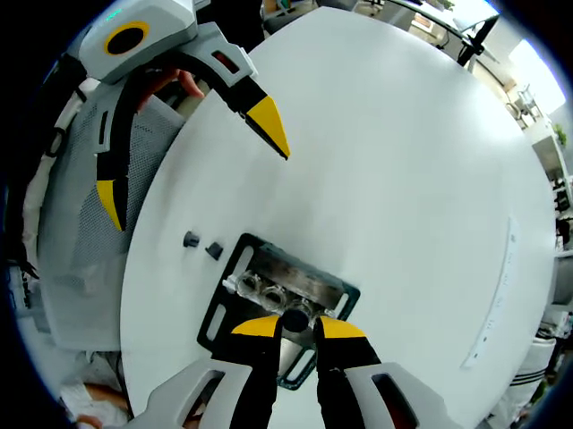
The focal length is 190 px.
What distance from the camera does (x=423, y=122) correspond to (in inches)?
7.98

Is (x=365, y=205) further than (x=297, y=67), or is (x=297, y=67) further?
(x=297, y=67)

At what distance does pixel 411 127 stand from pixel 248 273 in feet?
0.89

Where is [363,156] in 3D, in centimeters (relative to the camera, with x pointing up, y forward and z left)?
(8.0, 19.9, -7.9)

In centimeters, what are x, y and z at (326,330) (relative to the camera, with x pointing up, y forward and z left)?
(-5.2, 8.5, -1.6)

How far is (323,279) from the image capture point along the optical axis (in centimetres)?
14.9

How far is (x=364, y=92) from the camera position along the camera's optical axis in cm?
20.9

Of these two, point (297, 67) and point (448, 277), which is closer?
point (448, 277)

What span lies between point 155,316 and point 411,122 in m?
0.45

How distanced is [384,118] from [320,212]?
0.526 ft

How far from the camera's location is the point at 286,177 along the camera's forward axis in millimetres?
200

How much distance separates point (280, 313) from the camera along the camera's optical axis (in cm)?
13.8

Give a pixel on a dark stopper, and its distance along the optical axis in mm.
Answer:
(295,318), 117 mm

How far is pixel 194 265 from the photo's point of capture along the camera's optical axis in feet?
0.64

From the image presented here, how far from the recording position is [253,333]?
0.260 feet

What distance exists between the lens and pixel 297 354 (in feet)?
0.52

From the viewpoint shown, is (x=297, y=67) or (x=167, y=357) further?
(x=297, y=67)

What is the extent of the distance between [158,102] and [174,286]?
254mm
